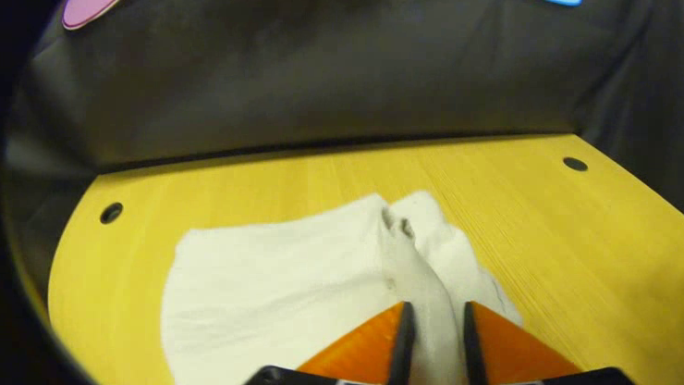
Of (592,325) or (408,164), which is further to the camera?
(408,164)

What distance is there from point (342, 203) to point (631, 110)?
70.1 centimetres

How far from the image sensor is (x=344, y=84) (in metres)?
0.378

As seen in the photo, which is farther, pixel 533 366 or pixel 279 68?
pixel 279 68

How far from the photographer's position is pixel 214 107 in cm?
37.5

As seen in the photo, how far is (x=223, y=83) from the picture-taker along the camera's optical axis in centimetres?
35.1

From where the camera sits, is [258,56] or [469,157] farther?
[469,157]

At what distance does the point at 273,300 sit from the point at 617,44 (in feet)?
2.531

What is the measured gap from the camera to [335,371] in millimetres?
87

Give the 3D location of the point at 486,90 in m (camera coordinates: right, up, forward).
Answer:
(0.223, 0.190, 0.408)

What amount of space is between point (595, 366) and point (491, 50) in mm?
487

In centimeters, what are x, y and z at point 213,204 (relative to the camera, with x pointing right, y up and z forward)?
(-18.0, -1.8, 38.1)

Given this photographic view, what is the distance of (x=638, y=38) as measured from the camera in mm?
313

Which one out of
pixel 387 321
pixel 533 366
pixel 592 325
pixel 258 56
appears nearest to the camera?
pixel 533 366

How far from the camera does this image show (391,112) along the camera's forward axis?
1.378 feet

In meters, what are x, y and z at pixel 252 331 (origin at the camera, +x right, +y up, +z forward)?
(-0.077, -0.117, 0.198)

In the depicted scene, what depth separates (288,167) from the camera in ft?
1.439

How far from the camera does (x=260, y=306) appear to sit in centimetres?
21.7

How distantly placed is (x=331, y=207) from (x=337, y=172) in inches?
3.28

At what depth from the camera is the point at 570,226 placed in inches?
11.51

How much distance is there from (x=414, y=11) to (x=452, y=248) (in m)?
0.338

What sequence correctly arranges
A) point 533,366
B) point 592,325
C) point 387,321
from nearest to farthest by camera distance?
point 533,366, point 387,321, point 592,325

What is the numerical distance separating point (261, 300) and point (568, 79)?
61.7cm
